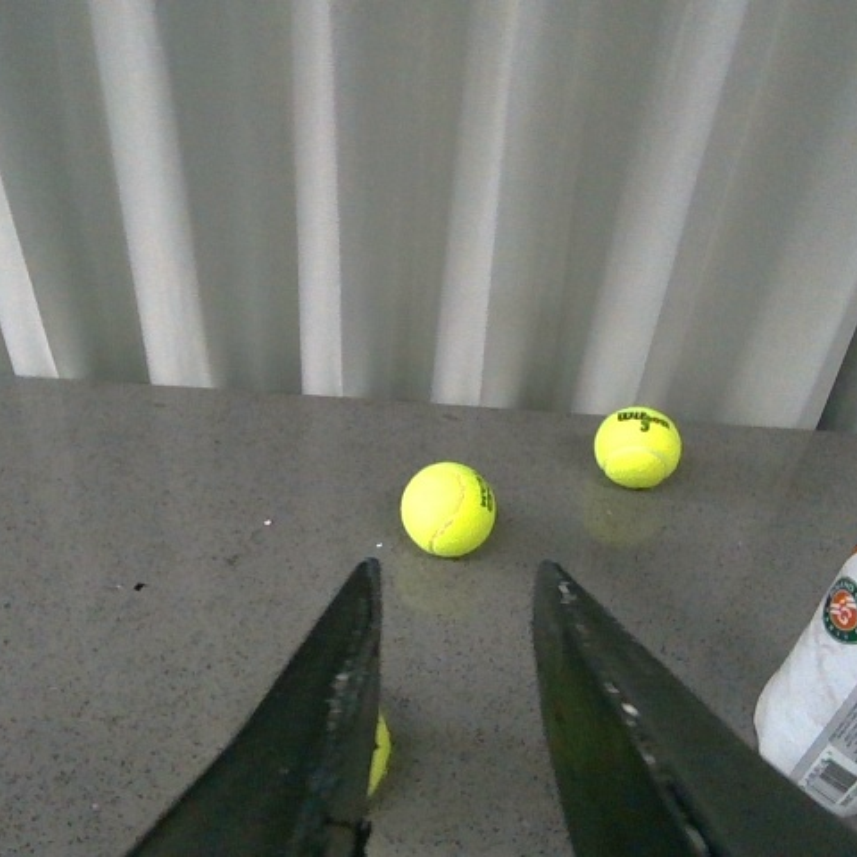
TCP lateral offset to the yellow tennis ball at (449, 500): Right: 3.7 centimeters.
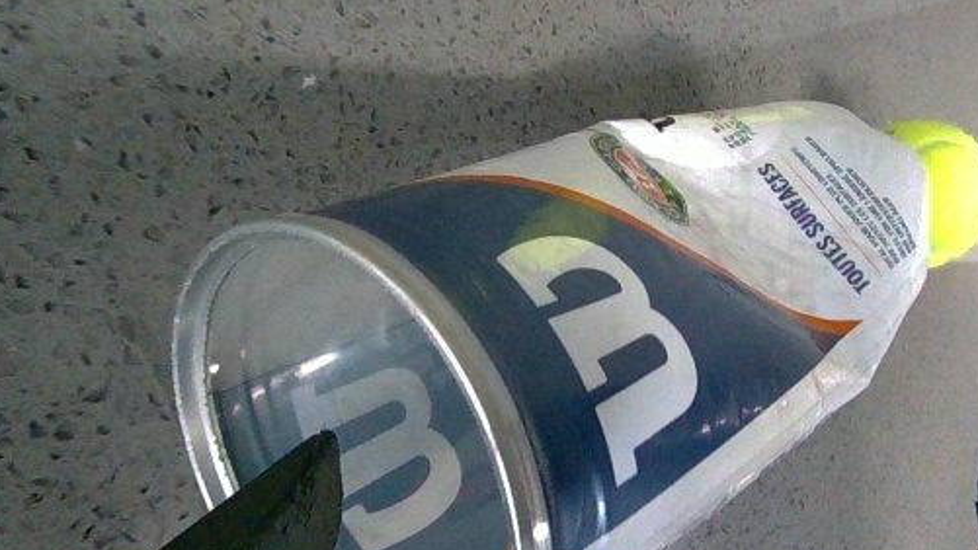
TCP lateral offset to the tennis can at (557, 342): Left: 1.2 centimeters.
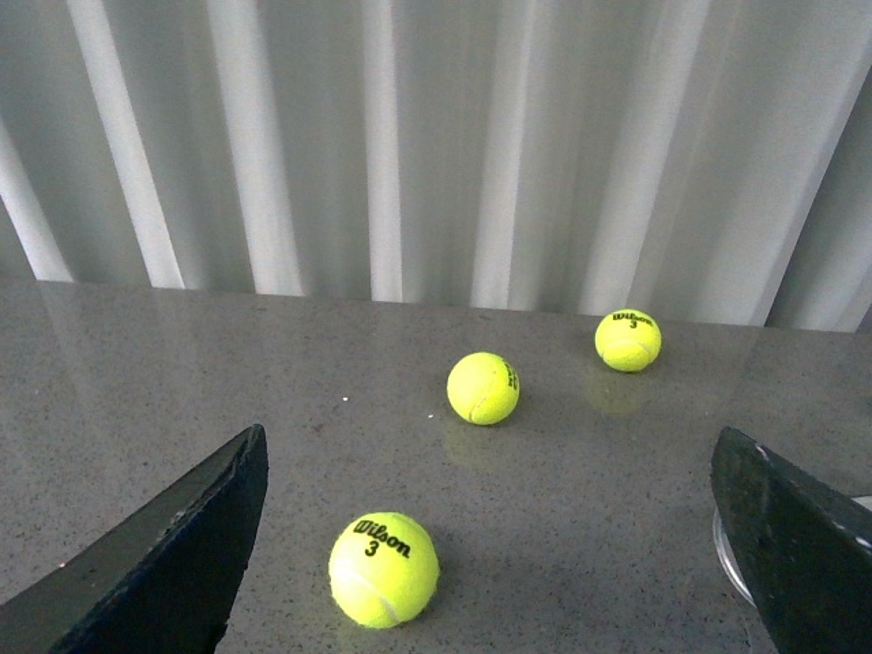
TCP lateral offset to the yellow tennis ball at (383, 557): Left: 4.0 centimeters.
